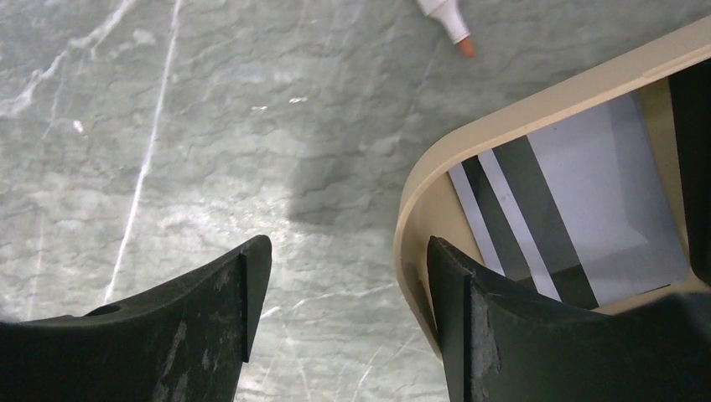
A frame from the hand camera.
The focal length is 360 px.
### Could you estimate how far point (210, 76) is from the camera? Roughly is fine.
6 in

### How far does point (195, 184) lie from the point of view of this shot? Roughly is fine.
7 in

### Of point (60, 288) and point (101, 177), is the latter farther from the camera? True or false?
false

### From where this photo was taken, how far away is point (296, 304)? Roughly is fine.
7 in

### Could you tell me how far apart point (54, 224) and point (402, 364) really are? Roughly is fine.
8 in

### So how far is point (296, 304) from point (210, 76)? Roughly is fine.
4 in

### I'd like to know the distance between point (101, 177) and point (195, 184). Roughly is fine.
2 in

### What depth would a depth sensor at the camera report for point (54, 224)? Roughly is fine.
7 in

